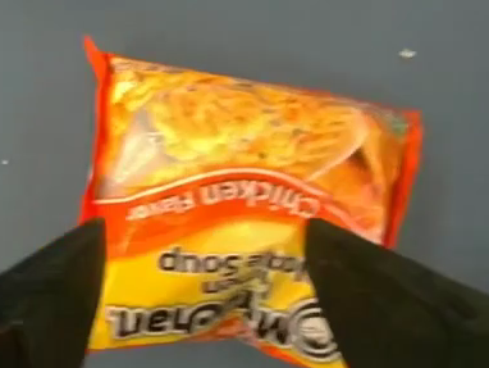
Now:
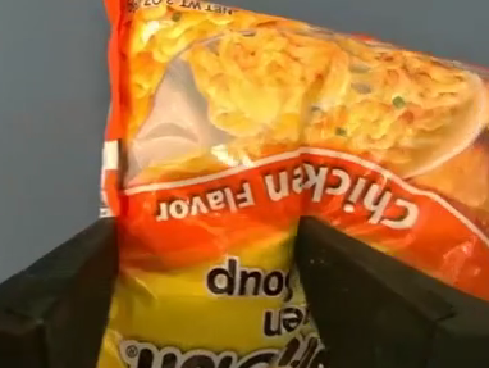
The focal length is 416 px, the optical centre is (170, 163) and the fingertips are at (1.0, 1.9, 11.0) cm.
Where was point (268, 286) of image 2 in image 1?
[206, 264]
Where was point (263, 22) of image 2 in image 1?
[201, 79]
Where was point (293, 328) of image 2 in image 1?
[229, 287]
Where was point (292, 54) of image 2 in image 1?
[220, 104]
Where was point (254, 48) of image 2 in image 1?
[194, 100]
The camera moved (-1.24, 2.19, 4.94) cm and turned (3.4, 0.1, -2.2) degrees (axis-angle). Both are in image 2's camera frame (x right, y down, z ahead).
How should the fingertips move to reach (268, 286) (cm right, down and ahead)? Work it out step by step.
Same point in image 1: (206, 264)
Lens distortion: small
Corrected for the turn = (206, 264) rotated by (-3.4, -0.1, 2.2) degrees = (201, 292)
Shift in x = 201 - 268 = -67 px
Pixels from centre = 201 - 170 = 31 px
Depth = (focal length * move right - pixels from centre * move ahead) / shift = (416 * (-1.24) - 31 * 4.94) / (-67) = (-515.84 - 153.14) / (-67) = -668.98 / (-67) = 10.0 cm
Right of the camera = (x - centre x) * depth / focal length = (268 - 170) * 10.0 / 416 = 2.4 cm
Down from the camera = (y - centre y) * depth / focal length = (286 - 163) * 10.0 / 416 = 3.0 cm
From the fingertips = (right, down, depth) - fingertips = (2.4, 3.0, 10.0) - (1.0, 1.9, 11.0) = (1.4, 1.1, -1.0) cm
Between the fingers? yes
